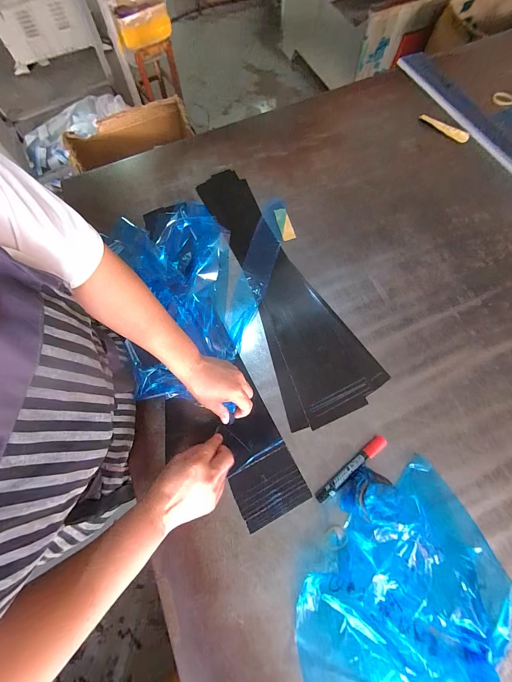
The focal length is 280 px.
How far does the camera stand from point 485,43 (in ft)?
2.423

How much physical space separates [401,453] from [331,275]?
328mm

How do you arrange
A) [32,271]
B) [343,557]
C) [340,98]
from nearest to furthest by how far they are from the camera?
[32,271] → [343,557] → [340,98]

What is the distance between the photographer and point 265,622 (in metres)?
0.415

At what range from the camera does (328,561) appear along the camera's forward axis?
0.424 metres

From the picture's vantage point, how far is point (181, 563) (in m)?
0.418

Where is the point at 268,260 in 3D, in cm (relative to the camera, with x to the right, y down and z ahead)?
(2.3, -17.4, 55.5)

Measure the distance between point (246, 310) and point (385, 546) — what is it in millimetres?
390

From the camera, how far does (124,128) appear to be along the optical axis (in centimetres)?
90.5

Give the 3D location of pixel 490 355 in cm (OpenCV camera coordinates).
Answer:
(40.8, 1.8, 52.2)

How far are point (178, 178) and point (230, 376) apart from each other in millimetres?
505

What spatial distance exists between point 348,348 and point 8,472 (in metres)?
0.476

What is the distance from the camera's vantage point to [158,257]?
532 mm

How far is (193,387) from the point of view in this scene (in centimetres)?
40.7

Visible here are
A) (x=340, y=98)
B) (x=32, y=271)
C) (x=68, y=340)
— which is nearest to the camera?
(x=32, y=271)

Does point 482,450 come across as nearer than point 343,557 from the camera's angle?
No

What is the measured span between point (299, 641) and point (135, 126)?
4.557 ft

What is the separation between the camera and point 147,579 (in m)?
1.116

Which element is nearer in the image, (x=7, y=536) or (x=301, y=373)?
(x=7, y=536)

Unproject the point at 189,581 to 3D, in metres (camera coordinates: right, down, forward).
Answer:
(-0.097, 0.330, 0.416)

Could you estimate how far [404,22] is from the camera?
4.029ft

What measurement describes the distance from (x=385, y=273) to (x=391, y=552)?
1.454 ft
